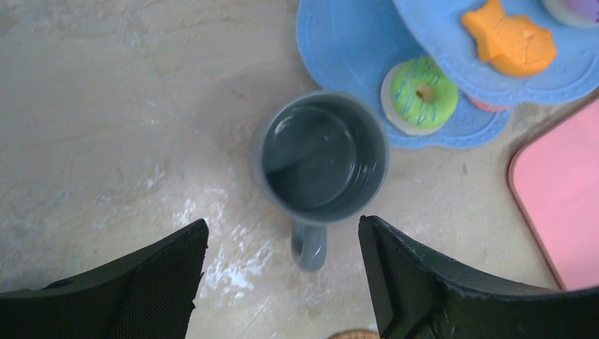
What's the distance to the point at (x=132, y=104) from the camera position? No need to be exact.
Roughly 10 inches
Roughly how far is the point at (x=298, y=116) from the point at (x=339, y=225) in the actual scene? No need to be exact.
Roughly 4 inches
Is the camera closer to the point at (x=194, y=127) than to the point at (x=324, y=95)? Write 1 for yes and 0 for no.
0
Give me the range from the camera to the point at (x=298, y=116). No need to be exact.
Roughly 11 inches
Range to the point at (x=339, y=225)? No need to be exact.
Roughly 12 inches
The point at (x=264, y=51) to the point at (x=194, y=127), how far? No need to be exact.
Roughly 4 inches
I'd like to know the distance between the point at (x=125, y=198) and the point at (x=324, y=95). No need to be exact.
Roughly 8 inches
the camera and the point at (x=125, y=198) more than 5 inches apart? Write 1 for yes and 0 for no.
1
